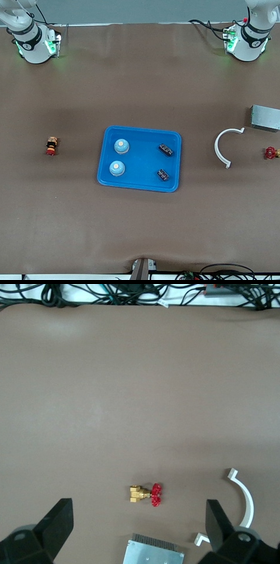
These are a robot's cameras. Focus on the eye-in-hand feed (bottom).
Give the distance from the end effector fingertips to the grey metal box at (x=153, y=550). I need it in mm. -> about 406 millimeters
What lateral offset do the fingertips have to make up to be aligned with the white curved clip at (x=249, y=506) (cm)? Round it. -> 23 centimeters to the right
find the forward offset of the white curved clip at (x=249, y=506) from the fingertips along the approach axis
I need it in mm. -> about 346 millimeters
